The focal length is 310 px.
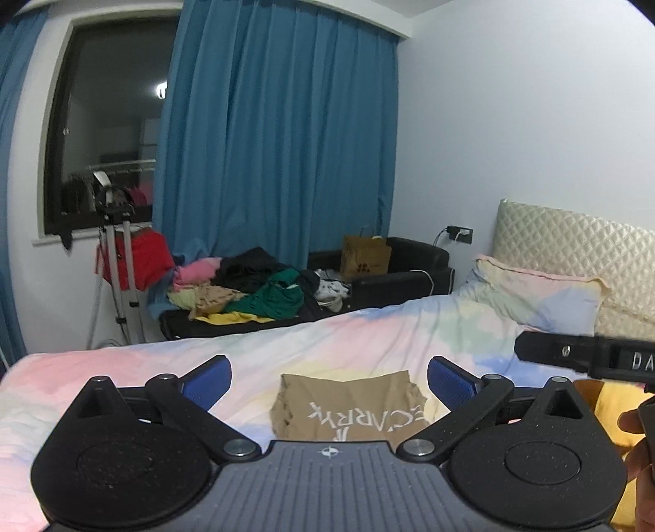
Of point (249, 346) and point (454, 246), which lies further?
point (454, 246)

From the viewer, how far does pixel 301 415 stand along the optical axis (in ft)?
1.52

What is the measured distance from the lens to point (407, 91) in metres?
1.68

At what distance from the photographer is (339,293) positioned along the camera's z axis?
63.11 inches

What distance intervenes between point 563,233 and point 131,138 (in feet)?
7.44

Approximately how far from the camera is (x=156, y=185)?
53.11 inches

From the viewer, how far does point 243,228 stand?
5.612 feet

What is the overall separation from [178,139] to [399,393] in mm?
1599

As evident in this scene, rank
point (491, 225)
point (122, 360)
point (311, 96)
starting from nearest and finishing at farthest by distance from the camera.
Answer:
1. point (122, 360)
2. point (491, 225)
3. point (311, 96)

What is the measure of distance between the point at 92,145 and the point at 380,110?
6.168 ft

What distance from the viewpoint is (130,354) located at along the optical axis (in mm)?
630

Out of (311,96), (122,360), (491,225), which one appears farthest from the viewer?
(311,96)

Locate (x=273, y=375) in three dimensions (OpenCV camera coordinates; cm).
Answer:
(-12.4, 20.8, 63.8)

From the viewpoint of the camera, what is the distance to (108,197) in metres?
0.91

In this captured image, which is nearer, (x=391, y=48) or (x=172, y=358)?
(x=172, y=358)

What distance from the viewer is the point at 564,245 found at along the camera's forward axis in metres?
0.93

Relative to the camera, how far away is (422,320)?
0.91 m

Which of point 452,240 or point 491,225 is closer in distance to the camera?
point 491,225

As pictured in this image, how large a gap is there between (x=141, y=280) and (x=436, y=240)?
63.53 inches

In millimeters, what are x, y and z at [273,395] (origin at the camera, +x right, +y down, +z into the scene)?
(-112, 231, 572)

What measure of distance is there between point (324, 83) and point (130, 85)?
4.071 ft

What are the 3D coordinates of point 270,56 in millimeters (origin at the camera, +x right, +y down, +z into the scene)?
(-353, -1342, 1414)

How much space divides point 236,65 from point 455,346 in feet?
5.90
